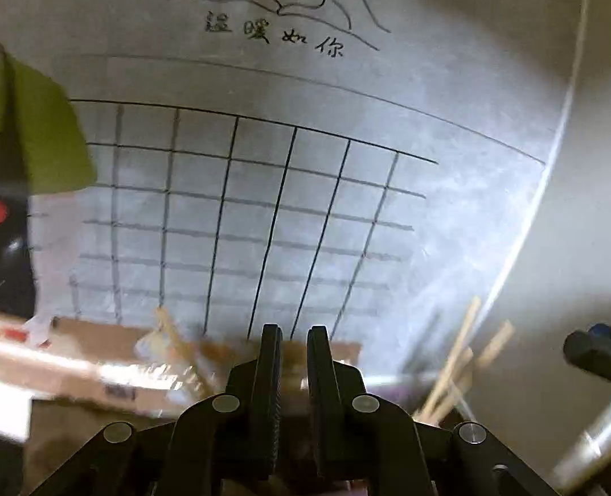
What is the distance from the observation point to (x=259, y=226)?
0.264 meters

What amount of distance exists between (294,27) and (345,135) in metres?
0.086

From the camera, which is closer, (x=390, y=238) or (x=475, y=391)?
(x=390, y=238)

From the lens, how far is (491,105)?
25.2 cm

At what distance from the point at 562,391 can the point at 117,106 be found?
444mm

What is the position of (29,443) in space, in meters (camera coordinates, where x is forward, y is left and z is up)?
(0.215, 0.258, -0.188)

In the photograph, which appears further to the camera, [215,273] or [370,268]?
[370,268]

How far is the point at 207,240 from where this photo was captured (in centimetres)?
26.1

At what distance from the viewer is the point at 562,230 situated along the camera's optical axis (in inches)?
11.04

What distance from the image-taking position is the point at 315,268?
0.294 metres

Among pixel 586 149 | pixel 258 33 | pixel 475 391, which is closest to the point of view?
pixel 258 33

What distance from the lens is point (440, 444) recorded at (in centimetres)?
6.9

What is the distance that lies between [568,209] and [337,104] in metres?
0.249

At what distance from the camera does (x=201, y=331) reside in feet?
0.996

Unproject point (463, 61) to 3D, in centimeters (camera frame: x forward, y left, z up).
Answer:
(22.9, -12.7, 14.7)

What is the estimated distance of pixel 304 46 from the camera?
8.08 inches

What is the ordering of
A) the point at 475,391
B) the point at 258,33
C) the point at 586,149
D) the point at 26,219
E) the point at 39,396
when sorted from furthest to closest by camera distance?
the point at 475,391, the point at 39,396, the point at 586,149, the point at 26,219, the point at 258,33

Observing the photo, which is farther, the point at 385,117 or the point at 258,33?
the point at 385,117

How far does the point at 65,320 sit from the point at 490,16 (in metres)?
0.461

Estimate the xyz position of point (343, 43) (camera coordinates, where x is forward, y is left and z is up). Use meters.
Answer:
(0.209, -0.027, 0.139)

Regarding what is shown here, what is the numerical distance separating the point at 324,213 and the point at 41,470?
1.145 ft

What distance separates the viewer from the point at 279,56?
0.206 metres

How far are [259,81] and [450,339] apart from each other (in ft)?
1.137
